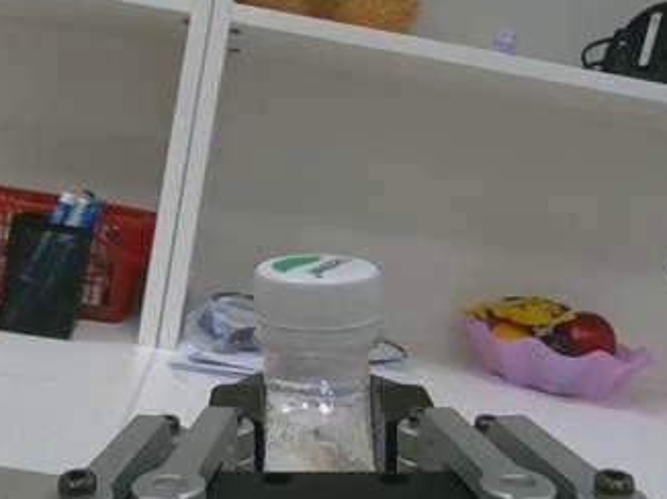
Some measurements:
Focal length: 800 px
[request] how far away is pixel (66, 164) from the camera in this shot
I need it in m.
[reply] 0.987m.
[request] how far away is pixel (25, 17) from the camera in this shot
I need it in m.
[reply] 0.935m.
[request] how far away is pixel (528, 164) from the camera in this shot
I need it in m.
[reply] 1.060m.
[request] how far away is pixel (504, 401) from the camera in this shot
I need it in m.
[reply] 0.841m.
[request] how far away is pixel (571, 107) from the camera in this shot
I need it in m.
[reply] 0.981m.
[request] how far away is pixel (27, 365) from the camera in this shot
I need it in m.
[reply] 0.646m.
